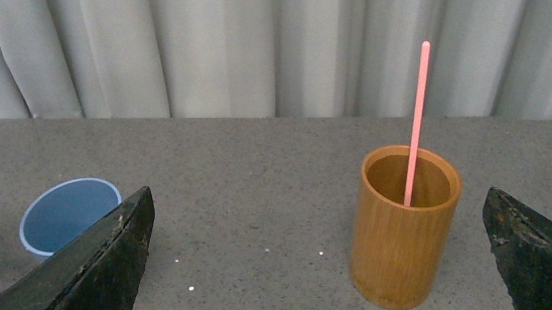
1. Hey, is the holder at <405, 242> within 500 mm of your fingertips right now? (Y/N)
Y
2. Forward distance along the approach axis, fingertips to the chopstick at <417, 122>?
22.5 cm
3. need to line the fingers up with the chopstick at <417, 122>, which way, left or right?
right
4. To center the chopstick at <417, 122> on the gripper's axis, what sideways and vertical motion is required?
right 11.5 cm, then down 12.0 cm
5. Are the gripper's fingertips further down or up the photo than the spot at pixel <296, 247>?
up
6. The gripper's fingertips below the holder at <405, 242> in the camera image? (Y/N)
N
